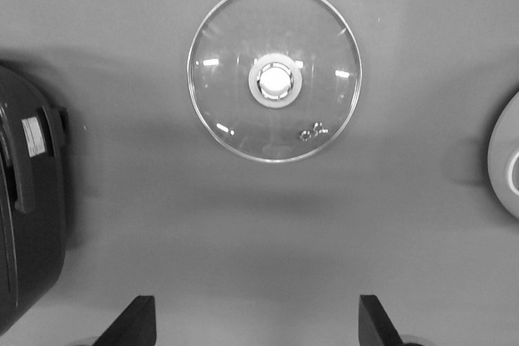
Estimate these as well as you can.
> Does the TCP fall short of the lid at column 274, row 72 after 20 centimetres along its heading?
Yep.
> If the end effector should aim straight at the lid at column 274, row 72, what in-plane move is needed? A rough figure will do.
0 centimetres to the right; 16 centimetres up.
